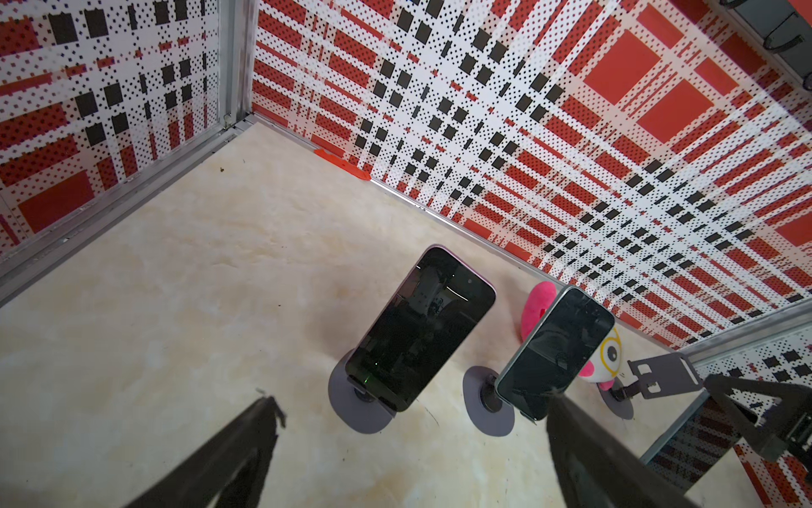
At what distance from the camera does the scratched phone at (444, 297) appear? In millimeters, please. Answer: 241
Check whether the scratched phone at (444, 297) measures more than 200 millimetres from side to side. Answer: No.
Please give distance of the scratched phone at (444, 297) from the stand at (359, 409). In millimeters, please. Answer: 165
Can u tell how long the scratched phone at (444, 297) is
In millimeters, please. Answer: 147
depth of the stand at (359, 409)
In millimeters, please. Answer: 309
